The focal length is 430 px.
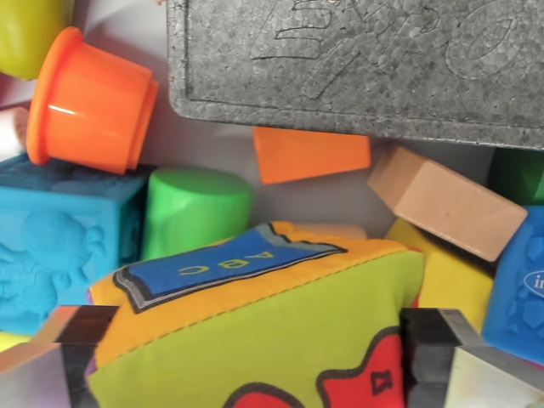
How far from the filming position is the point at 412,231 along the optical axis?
0.595ft

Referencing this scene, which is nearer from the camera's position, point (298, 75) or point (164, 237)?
point (298, 75)

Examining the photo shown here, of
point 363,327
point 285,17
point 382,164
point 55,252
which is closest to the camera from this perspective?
point 363,327

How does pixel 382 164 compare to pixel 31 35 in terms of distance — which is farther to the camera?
pixel 382 164

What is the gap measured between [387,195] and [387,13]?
0.227ft

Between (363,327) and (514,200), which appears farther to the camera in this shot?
(514,200)

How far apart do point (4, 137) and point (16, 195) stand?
0.139 ft

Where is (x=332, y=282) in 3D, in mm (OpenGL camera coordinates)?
(12, -18, -99)

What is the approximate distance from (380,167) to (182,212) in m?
0.087

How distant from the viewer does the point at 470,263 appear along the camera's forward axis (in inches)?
6.63

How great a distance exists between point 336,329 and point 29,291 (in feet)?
0.372

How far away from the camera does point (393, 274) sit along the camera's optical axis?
0.106 m

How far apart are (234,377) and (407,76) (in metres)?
0.093

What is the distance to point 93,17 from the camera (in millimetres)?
173

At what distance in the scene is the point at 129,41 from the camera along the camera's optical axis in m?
0.177

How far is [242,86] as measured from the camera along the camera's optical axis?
0.133m

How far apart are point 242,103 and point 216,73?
12 mm

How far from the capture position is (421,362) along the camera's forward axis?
0.313 feet

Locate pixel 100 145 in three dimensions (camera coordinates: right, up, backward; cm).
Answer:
(-6.1, 2.1, -14.9)

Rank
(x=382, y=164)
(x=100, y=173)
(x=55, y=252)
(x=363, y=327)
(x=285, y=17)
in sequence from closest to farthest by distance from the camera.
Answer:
(x=363, y=327) → (x=285, y=17) → (x=55, y=252) → (x=100, y=173) → (x=382, y=164)

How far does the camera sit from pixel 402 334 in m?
0.104

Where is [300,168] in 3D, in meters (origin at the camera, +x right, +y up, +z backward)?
(0.009, 0.014, -0.170)

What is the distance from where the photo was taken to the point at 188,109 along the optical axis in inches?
5.41
